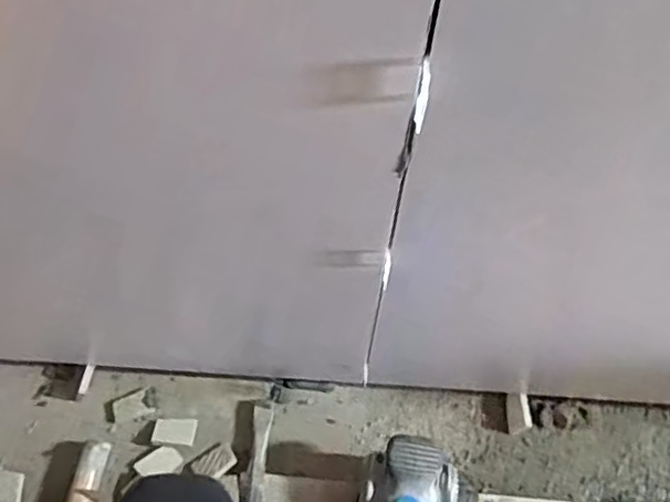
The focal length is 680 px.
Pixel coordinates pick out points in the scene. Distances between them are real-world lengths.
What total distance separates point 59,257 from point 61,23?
0.841ft

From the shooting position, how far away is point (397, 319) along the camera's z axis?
88.9 cm

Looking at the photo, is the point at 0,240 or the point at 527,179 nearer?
the point at 0,240

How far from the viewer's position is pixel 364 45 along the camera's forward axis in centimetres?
28.3

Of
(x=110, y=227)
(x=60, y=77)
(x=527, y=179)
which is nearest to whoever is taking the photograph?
(x=60, y=77)

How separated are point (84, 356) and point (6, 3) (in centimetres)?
42.6

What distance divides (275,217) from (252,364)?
0.201m

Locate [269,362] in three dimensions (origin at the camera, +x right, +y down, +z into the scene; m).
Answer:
(-0.088, 0.148, 0.902)

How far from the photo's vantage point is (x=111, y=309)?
0.819 metres

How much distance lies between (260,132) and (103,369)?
1.188 feet

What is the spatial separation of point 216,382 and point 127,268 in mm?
192

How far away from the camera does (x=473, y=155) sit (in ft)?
2.817

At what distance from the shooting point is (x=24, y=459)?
0.828 m

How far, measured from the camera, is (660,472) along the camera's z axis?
0.838 meters

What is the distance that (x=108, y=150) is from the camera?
73.2 cm

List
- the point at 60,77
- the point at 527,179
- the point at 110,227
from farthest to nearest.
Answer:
the point at 527,179
the point at 110,227
the point at 60,77

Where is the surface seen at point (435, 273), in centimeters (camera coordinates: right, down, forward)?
(13.0, 2.9, 87.9)

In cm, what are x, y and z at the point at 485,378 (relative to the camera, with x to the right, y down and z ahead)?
(19.4, 16.4, 87.0)

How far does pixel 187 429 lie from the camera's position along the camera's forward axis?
0.837 metres

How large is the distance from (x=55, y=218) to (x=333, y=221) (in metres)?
0.330

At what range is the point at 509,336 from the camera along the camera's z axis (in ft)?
2.869

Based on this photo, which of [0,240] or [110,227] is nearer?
[0,240]
